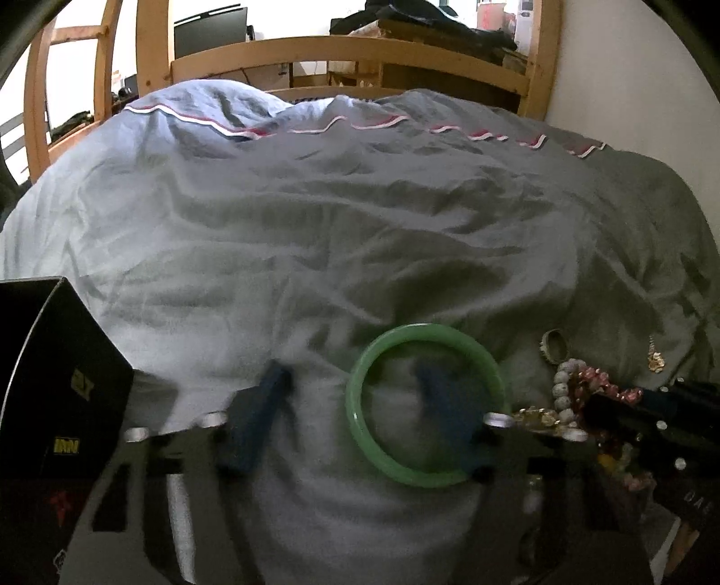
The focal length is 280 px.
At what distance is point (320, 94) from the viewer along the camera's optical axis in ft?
1.725

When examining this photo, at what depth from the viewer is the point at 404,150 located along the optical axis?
0.257 m

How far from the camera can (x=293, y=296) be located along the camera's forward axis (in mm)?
132

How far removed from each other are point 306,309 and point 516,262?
0.422 feet

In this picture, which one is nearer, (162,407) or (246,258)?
(162,407)

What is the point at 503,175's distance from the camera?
19.9cm

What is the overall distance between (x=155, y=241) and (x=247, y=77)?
1.809 meters

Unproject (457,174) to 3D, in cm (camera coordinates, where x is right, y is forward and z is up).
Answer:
(8.1, 20.0, 10.2)

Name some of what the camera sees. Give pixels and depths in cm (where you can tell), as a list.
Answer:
- green jade bangle [425, 405]
- rumpled grey duvet [338, 224]: 15.7 cm
- black box [49, 383]

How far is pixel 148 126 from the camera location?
0.211m

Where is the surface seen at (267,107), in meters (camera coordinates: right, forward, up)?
(-0.133, 0.325, 0.286)

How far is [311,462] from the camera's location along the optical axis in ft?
0.287

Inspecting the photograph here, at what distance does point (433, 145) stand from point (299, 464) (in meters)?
0.306

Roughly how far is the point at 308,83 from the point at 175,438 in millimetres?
1803

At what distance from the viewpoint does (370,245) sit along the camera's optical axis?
0.495ft

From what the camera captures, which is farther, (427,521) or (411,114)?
(411,114)

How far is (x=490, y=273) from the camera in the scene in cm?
14.7

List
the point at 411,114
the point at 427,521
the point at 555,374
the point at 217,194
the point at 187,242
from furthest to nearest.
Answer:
the point at 411,114 → the point at 217,194 → the point at 187,242 → the point at 555,374 → the point at 427,521
